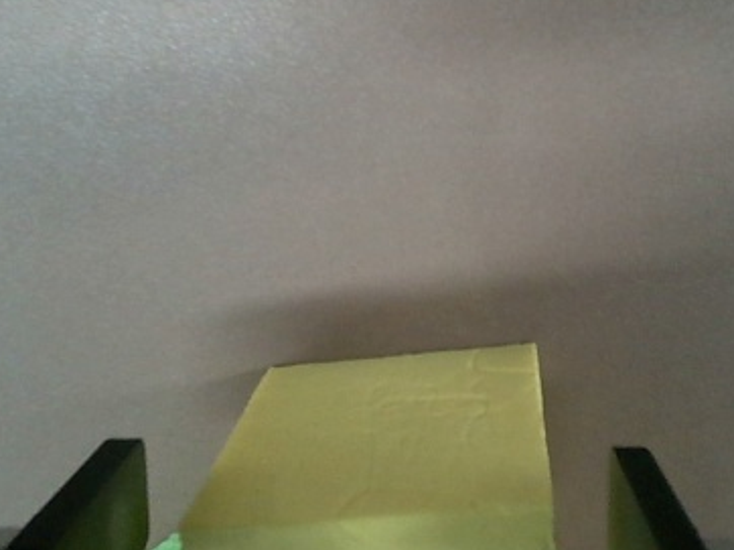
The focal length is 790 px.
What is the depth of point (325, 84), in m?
0.172
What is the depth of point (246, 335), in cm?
18.7
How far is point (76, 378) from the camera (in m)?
0.193
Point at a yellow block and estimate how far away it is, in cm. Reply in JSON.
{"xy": [370, 520], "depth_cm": 12.8}
